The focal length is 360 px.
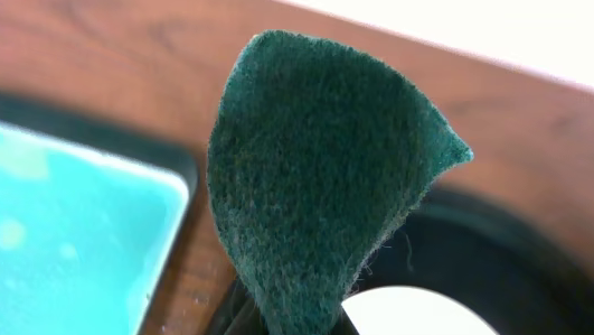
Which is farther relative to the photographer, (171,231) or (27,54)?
(27,54)

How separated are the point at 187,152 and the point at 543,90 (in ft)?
1.341

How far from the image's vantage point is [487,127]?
376 millimetres

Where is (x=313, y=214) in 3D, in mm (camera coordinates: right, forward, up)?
(3, 76, -10)

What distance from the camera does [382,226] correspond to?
79 millimetres

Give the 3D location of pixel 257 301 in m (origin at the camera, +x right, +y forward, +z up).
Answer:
(-0.008, 0.075, -0.028)

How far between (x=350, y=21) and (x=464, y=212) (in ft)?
0.762

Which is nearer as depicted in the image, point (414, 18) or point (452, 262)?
point (452, 262)

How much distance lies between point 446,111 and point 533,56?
0.530ft

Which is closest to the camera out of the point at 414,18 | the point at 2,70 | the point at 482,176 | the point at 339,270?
the point at 339,270

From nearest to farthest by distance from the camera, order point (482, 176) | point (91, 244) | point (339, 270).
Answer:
point (339, 270) < point (91, 244) < point (482, 176)

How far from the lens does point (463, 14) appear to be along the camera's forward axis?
39.3 cm

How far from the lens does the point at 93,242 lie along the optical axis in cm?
23.4

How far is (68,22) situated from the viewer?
0.312m

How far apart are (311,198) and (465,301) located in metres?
0.255

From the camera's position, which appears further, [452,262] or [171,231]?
[452,262]

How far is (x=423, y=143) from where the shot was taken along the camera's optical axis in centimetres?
8.6

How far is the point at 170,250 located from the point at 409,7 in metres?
0.339

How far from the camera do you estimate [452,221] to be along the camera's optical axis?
30.4cm

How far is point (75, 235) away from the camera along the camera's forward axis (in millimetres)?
233

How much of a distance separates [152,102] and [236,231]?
0.251 m

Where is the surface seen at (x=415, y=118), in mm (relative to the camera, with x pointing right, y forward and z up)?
(28, 86, 12)

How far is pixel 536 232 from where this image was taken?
32.4cm
